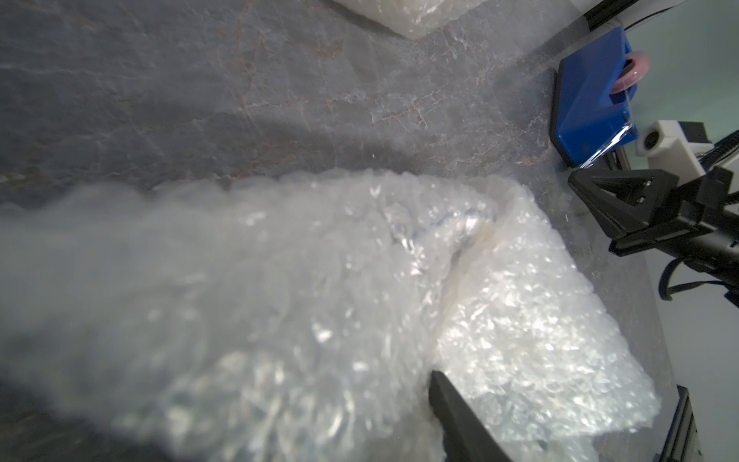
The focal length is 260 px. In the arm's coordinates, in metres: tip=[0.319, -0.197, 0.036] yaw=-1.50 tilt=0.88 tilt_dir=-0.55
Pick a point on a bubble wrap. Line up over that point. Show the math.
Bubble wrap: at (412, 18)
Going straight down, the gripper lands at: (331, 361)
Error right in the image ≈ 0.014 m
Error up in the image ≈ 0.147 m
Image right, in the arm's axes = (cos(yaw), sin(yaw)) = (cos(-1.50), sin(-1.50)) = (0.071, -0.997)
Image up, in the arm's axes = (-sin(yaw), cos(yaw)) = (0.997, 0.071)
Move = error right * image right + error up * image up = 0.014 * (0.071, -0.997) + 0.147 * (0.997, 0.071) = (0.148, -0.004) m
Target = tip + move = (0.319, -0.197) + (0.148, -0.004) = (0.467, -0.201) m
Distance to move = sqrt(0.148^2 + (-0.004)^2) = 0.148 m
Already lined up (within 0.02 m)? 0.148 >= 0.02, so no
